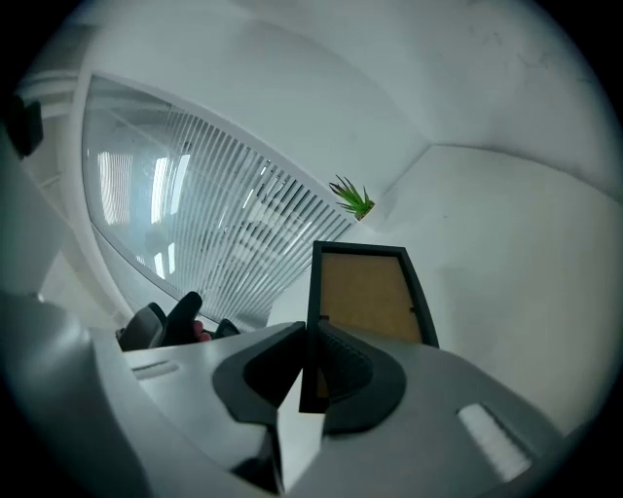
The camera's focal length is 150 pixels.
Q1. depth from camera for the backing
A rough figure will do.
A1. 112 mm

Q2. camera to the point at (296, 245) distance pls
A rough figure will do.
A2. 503 mm

